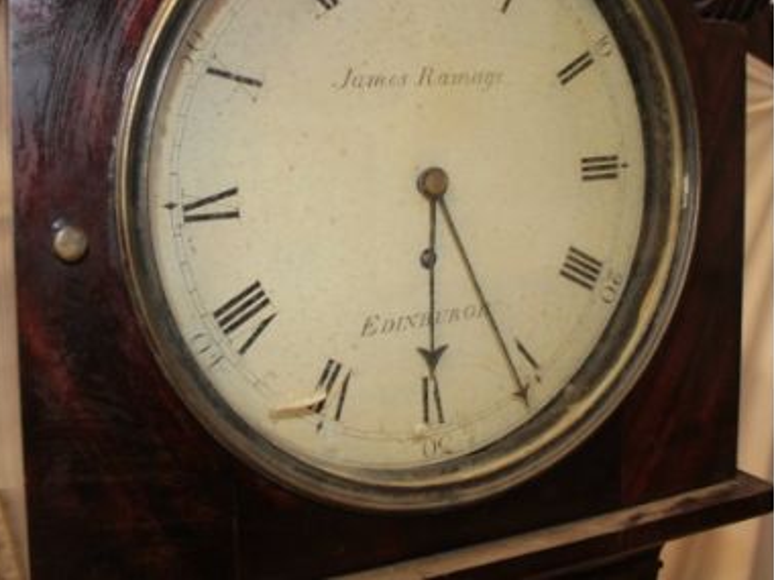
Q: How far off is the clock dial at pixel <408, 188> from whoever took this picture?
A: roughly 83.4 centimeters
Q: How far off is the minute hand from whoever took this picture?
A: roughly 86.3 centimeters
